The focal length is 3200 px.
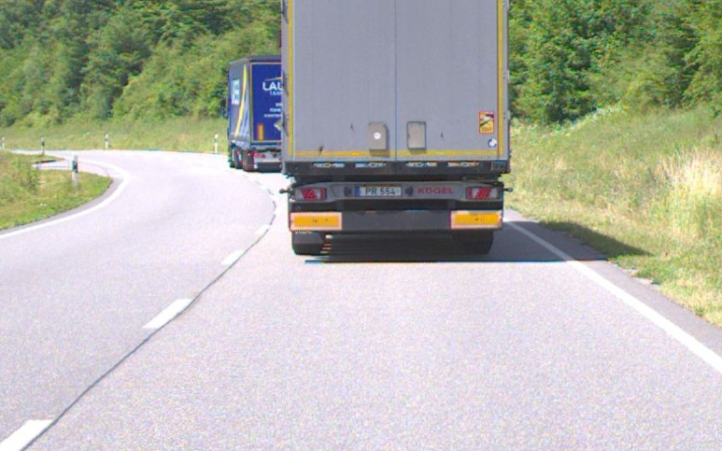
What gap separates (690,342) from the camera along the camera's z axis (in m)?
22.5

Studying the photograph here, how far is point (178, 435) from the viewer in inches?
621

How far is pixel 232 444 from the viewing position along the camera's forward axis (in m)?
15.2

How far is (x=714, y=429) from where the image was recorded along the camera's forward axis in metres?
16.3

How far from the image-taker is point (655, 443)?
15.4 meters
